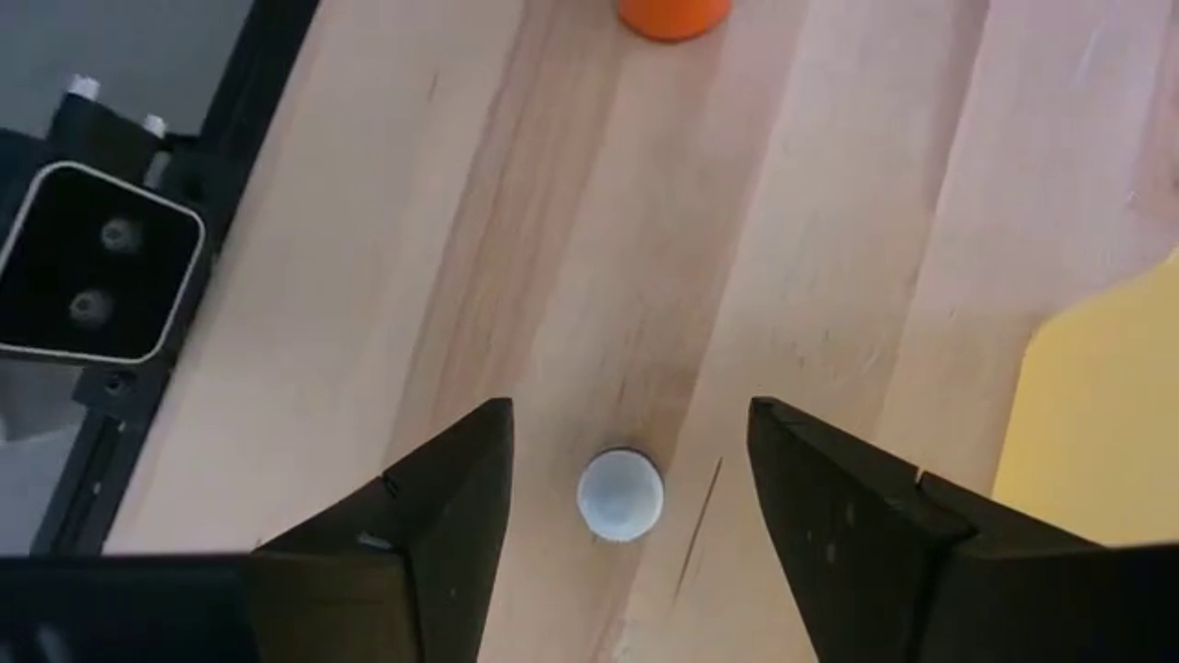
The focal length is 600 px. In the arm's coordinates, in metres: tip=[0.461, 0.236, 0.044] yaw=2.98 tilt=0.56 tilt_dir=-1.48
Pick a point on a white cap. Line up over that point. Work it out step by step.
White cap: at (619, 496)
Spot straight below the gripper: (656, 434)
Error right in the picture ≈ -0.006 m
Error up in the picture ≈ -0.012 m
Picture right, in the arm's axes = (cos(yaw), sin(yaw)) = (cos(2.98), sin(2.98)) = (-0.987, 0.161)
Picture up, in the arm's axes = (-sin(yaw), cos(yaw)) = (-0.161, -0.987)
Move = error right × picture right + error up × picture up = -0.006 × (-0.987, 0.161) + (-0.012) × (-0.161, -0.987) = (0.008, 0.011) m
New position = tip + move = (0.461, 0.236) + (0.008, 0.011) = (0.469, 0.247) m
Distance to move = √(0.008² + 0.011²) = 0.014 m
Lined up before the move (within 0.02 m)? 0.014 < 0.02, so yes
